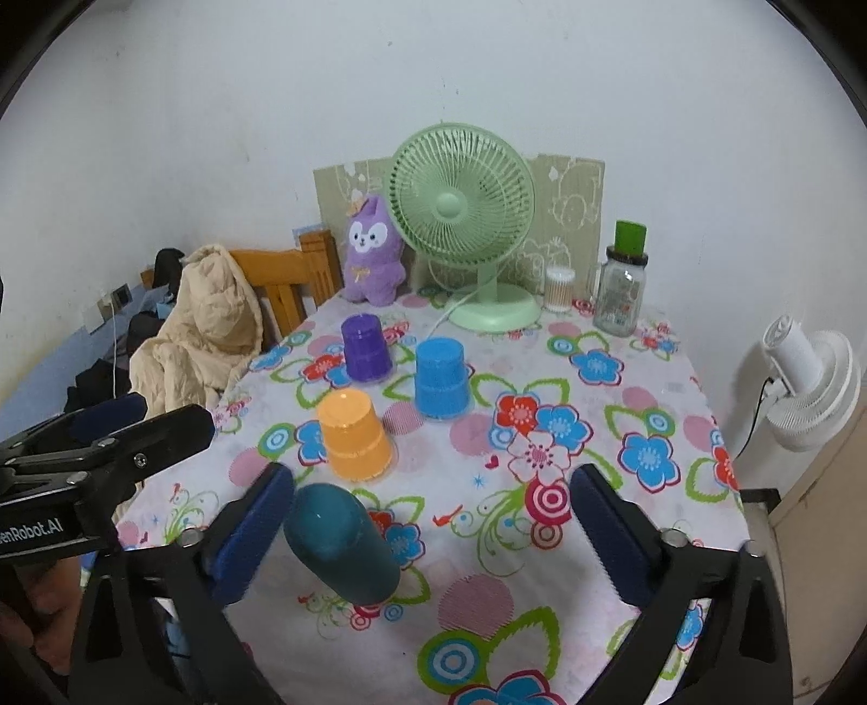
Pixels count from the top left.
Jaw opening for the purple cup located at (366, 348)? ~2.2 inches
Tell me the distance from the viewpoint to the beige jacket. ~29.3 inches
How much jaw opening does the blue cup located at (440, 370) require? ~2.3 inches
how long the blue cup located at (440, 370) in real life ~3.6 inches
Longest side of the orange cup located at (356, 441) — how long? ~3.7 inches
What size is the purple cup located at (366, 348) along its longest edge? ~3.6 inches
